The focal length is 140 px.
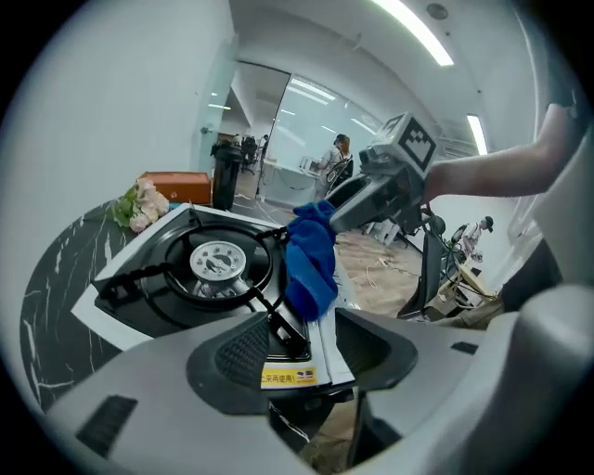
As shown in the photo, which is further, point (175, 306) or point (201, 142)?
point (201, 142)

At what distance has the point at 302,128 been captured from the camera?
7.165 feet

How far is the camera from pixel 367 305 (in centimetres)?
129.9

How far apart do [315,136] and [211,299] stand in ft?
9.854

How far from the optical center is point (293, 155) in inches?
94.72

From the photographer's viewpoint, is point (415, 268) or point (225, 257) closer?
point (225, 257)

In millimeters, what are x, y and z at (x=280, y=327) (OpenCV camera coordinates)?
(-17, 80, 113)

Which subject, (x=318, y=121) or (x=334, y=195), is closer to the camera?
(x=334, y=195)

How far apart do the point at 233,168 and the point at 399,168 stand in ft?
1.421

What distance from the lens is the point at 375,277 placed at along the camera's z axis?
1738 mm

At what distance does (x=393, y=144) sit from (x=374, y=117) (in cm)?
360.2

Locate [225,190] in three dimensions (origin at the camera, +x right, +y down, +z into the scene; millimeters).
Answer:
(-240, -160, 414)

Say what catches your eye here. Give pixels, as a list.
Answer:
- yellow label [289, 376]

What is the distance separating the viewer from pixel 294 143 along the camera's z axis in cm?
230.2

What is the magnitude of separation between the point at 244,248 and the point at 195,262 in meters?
0.068

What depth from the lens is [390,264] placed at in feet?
7.128

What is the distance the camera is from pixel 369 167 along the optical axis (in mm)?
184

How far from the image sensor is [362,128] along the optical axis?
2.345 m
